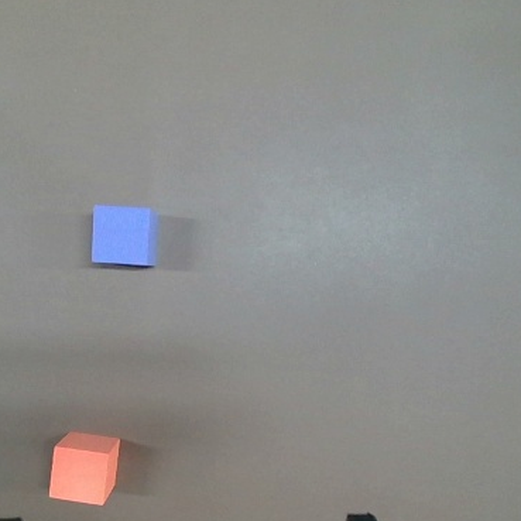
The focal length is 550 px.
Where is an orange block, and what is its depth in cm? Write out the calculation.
Position in the image: (85, 459)
Edges: (79, 502), (89, 433)
Apparent size = √((89 − 79)² + (502 − 433)²) = 70 px
Physical size ≈ 8.0 cm
Distance from the camera = focal length × physical size ÷ apparent size = 550 × 8.0 ÷ 70 = 62.9 cm
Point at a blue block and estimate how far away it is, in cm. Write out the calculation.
Position in the image: (126, 232)
Edges: (93, 234), (157, 237)
Apparent size = √((157 − 93)² + (237 − 234)²) = 64 px
Physical size ≈ 6.7 cm
Distance from the camera = focal length × physical size ÷ apparent size = 550 × 6.7 ÷ 64 = 57.6 cm
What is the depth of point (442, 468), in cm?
65.3
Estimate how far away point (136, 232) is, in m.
0.574
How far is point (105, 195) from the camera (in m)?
0.631
